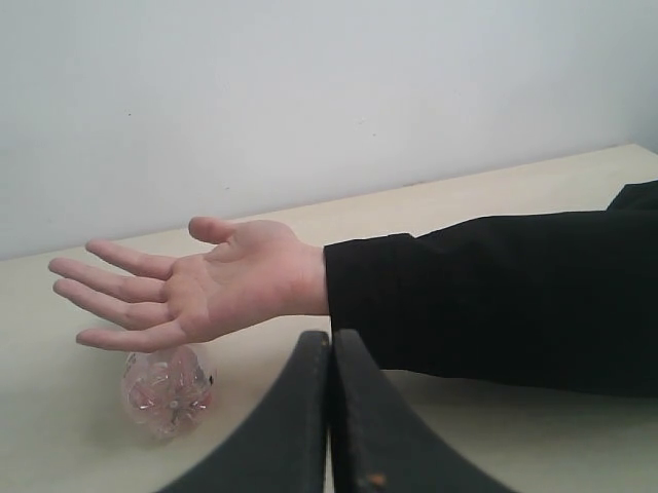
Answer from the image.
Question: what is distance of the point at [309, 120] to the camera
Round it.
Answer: In this image, the depth of the point at [309, 120] is roughly 63cm.

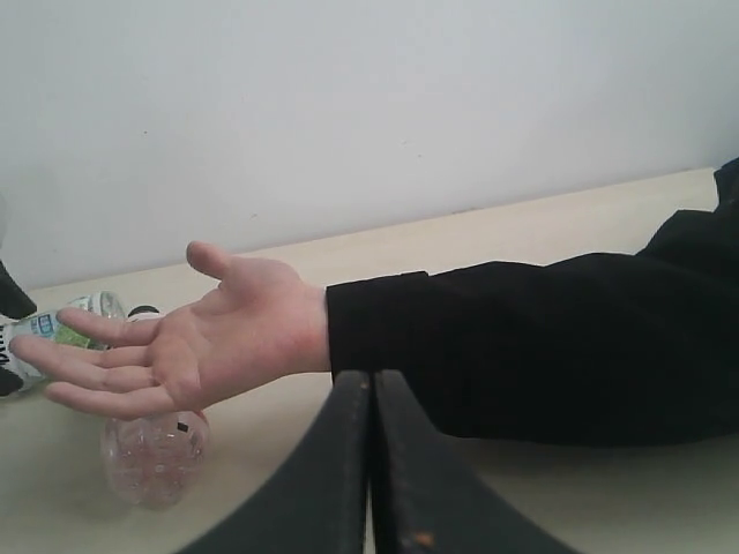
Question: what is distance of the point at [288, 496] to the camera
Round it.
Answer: In this image, the depth of the point at [288, 496] is roughly 7cm.

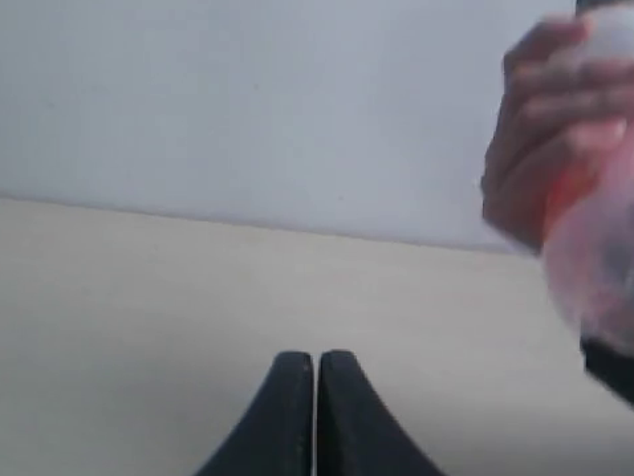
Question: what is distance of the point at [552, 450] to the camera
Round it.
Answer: In this image, the depth of the point at [552, 450] is roughly 47cm.

